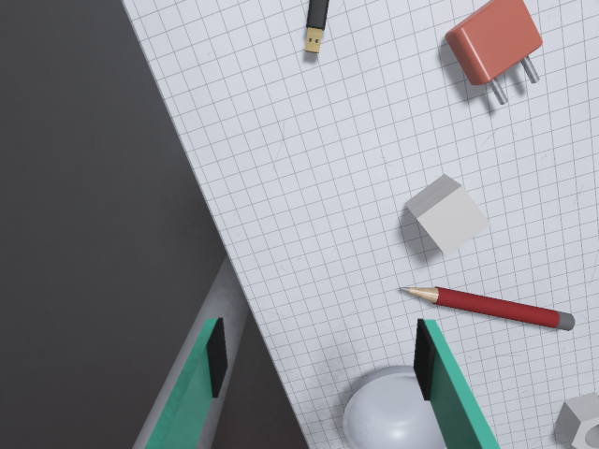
In this photo, does the cube at pixel (447, 213) lie less than 300 millimetres from the point the shot was taken from? Yes or no?
Yes
Say how far the bowl at pixel (390, 412) is from the plug at pixel (495, 43). No need to be exact.
265 millimetres
For this image, determine the depth of the marker at pixel (494, 307). No need to be exact.
262 millimetres
I need to know: is the bowl at pixel (390, 412) over 600 millimetres from the camera? Yes or no?
No
dist the marker at pixel (494, 307) to the spot at pixel (328, 233)? No need to be exact.
123 millimetres
how far away is the nut at pixel (580, 421) from the camera in this shot
No need to be exact.
283 millimetres
